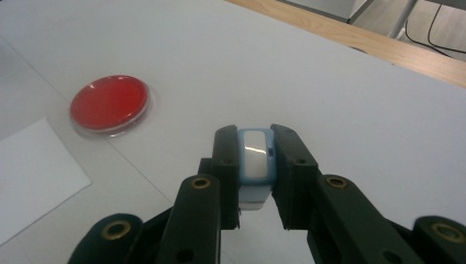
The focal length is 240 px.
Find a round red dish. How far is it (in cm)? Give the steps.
Position in the image: (109, 103)
Edges: (71, 116), (147, 91)
Apparent size = sqrt((147 - 71)^2 + (116 - 91)^2) = 80 px
Real size ≈ 7.6 cm
Depth = focal length * real size / apparent size = 240 * 7.6 / 80 = 22.8 cm
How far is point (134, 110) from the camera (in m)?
0.234
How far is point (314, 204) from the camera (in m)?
0.072
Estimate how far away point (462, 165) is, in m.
0.207
